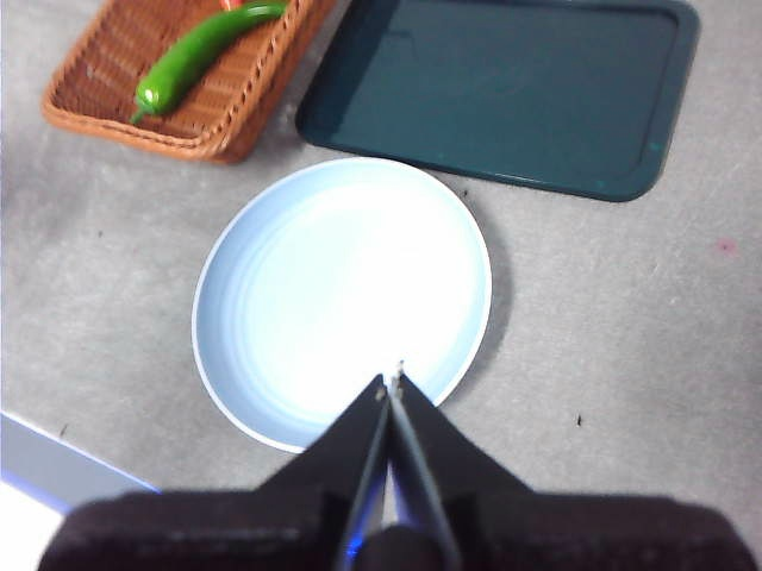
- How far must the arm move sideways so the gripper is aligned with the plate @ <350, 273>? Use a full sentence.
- Measured sideways from the fingers, the position of the plate @ <350, 273> is 2.8 centimeters left.
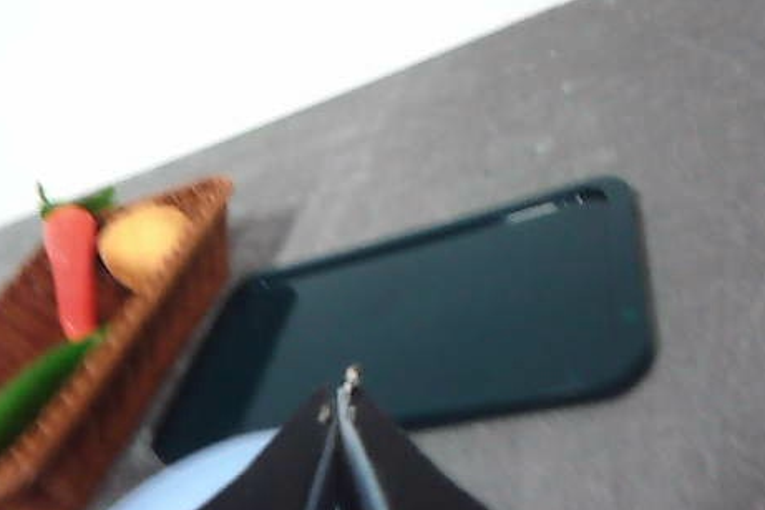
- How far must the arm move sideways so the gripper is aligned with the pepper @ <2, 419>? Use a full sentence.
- Measured sideways from the fingers, the position of the pepper @ <2, 419> is 20.1 centimeters left.
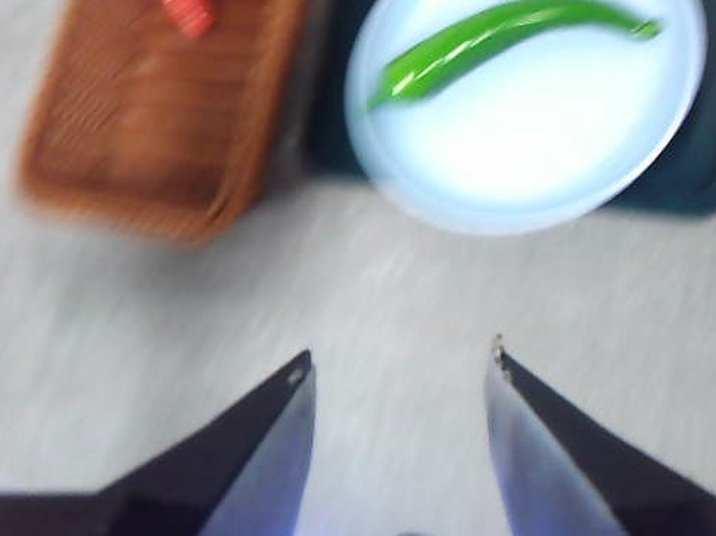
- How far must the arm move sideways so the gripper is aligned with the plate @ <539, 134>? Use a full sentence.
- Measured sideways from the fingers, the position of the plate @ <539, 134> is 8.1 centimeters right.
